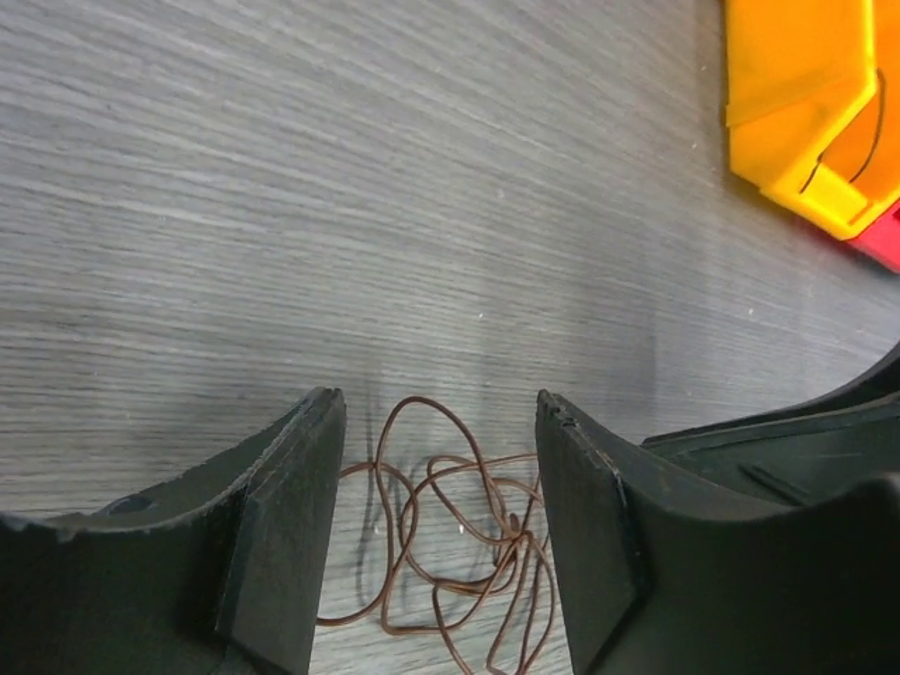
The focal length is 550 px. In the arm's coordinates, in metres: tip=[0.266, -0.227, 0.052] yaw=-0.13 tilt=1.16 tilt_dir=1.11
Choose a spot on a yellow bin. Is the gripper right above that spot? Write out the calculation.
Yellow bin: pixel (813, 63)
Where the gripper would land: (372, 413)
Offset right in the picture ≈ 0.232 m
Offset up in the picture ≈ 0.192 m
Picture right, in the arm's axes = (cos(yaw), sin(yaw)) = (cos(-0.13), sin(-0.13)) = (0.992, -0.130)
Picture up, in the arm's axes = (-sin(yaw), cos(yaw)) = (0.130, 0.992)
Move = offset right * picture right + offset up * picture up = 0.232 * (0.992, -0.130) + 0.192 * (0.130, 0.992) = (0.255, 0.160) m
Goal = tip + move = (0.266, -0.227) + (0.255, 0.160) = (0.521, -0.067) m
Distance to move = sqrt(0.255^2 + 0.160^2) = 0.301 m
Lined up (within 0.02 m)? 0.301 >= 0.02, so no
